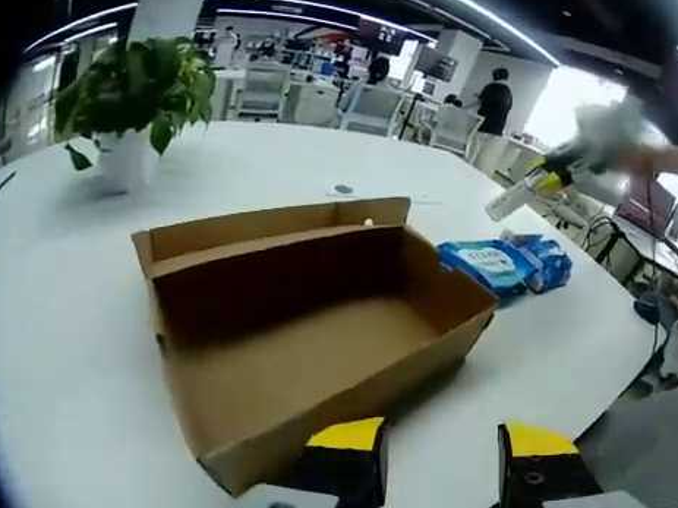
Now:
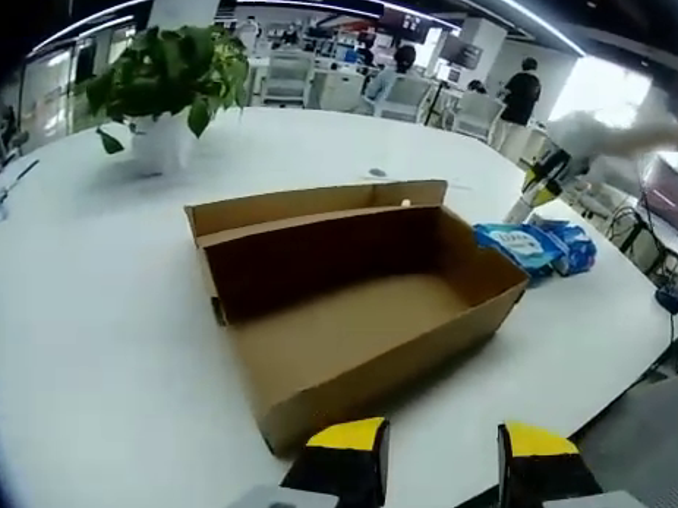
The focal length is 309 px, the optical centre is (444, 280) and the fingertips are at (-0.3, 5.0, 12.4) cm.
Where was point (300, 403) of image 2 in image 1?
[250, 449]
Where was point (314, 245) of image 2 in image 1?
[266, 272]
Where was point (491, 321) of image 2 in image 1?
[459, 347]
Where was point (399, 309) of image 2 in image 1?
[360, 337]
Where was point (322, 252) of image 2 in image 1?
[276, 279]
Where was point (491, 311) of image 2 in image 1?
[458, 337]
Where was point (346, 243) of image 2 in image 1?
[302, 269]
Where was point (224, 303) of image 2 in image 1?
[170, 340]
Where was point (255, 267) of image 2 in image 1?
[205, 298]
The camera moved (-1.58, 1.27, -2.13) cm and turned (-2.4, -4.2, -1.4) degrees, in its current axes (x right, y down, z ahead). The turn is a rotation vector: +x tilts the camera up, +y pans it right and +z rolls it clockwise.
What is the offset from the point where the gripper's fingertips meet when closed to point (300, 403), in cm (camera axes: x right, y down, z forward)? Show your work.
Same point in image 1: (250, 449)
Lens distortion: too large to triangulate
Depth by eye: about 16.3 cm
Right of the camera: about -8.7 cm
Down from the camera: about 7.5 cm
From the fingertips = (right, down, depth) - fingertips = (-8.7, 7.5, 16.3) - (-0.3, 5.0, 12.4) = (-8.4, 2.5, 3.9) cm
Would the fingertips close on that exact spot? no
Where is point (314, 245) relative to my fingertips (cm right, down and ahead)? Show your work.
Same point in image 1: (266, 272)
Lens distortion: too large to triangulate
Depth by eye: about 29.2 cm
Right of the camera: about -13.2 cm
Down from the camera: about -3.6 cm
From the fingertips = (right, down, depth) - fingertips = (-13.2, -3.6, 29.2) - (-0.3, 5.0, 12.4) = (-12.9, -8.6, 16.8) cm
Would the fingertips close on that exact spot? no
